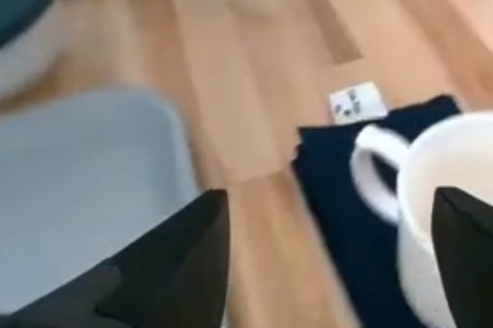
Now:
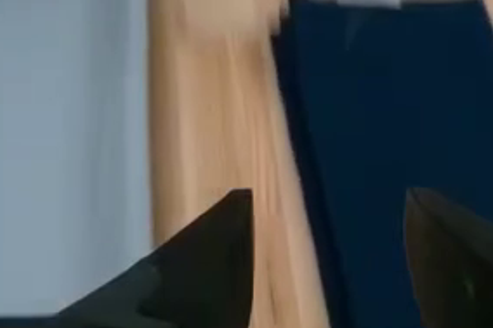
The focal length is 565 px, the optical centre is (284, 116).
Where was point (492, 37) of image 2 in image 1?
hidden
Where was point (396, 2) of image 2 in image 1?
[386, 120]
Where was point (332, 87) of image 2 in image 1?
[348, 200]
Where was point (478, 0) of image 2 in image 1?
[451, 103]
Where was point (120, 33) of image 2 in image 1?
[176, 195]
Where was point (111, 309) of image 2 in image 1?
on the gripper
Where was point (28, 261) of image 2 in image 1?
out of view
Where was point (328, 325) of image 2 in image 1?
out of view
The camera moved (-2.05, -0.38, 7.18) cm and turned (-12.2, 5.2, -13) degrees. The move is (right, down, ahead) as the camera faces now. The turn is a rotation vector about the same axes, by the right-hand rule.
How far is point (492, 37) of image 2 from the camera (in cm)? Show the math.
Match in image 1: hidden, so can't triangulate
Depth ≈ 30.1 cm
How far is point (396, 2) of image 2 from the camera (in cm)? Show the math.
Match in image 1: (386, 120)
Lens distortion: small
With the camera's turn undone = (386, 120) rotated by (12.2, -5.2, 13) degrees = (345, 17)
Shift in x = 345 − 396 = -51 px
Pixels from centre = 345 − 284 = 61 px
Depth = (focal length × move right − pixels from centre × move ahead) / shift = (565 × (-2.05) − 61 × 7.18) / (-51) = (-1158.25 − 437.98) / (-51) = -1596.23 / (-51) = 31.3 cm
